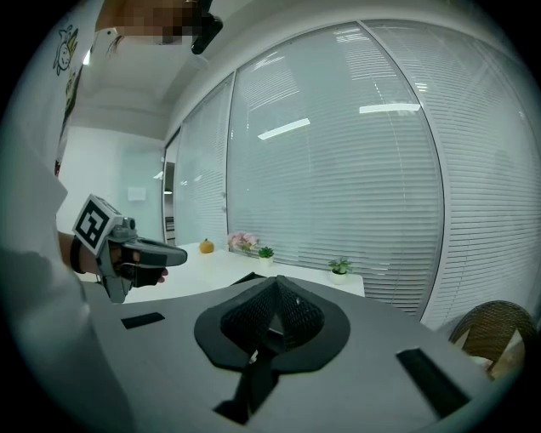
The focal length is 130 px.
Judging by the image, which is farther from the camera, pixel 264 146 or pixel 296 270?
pixel 264 146

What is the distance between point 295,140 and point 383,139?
36.5 centimetres

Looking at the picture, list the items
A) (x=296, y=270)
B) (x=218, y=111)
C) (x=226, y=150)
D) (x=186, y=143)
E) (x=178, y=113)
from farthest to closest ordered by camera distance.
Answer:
(x=178, y=113), (x=186, y=143), (x=218, y=111), (x=226, y=150), (x=296, y=270)

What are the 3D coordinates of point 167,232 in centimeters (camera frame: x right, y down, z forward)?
(-194.7, 30.9, 204.7)

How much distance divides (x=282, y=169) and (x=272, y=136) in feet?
0.664

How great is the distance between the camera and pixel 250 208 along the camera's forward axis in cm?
69.6

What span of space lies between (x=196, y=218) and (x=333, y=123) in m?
1.199

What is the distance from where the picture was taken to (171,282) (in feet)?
1.270

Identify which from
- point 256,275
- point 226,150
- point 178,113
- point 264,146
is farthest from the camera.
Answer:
point 178,113

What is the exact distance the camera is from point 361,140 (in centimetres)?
37.6

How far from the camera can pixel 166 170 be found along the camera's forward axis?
6.567 feet

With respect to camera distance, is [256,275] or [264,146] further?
[264,146]

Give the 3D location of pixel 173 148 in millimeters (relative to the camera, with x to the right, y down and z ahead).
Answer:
(-1781, -1238, 1874)

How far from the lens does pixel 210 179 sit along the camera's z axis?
0.917 m

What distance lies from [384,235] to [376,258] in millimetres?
89

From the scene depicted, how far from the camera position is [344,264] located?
1.195 feet

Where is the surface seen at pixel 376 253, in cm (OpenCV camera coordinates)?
(38.0, 13.4, 37.2)

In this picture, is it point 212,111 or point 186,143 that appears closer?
point 212,111

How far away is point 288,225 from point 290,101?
2.094ft

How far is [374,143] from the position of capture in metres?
0.350

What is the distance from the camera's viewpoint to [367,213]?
390 millimetres

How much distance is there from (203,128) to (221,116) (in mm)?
301

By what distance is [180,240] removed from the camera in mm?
1350
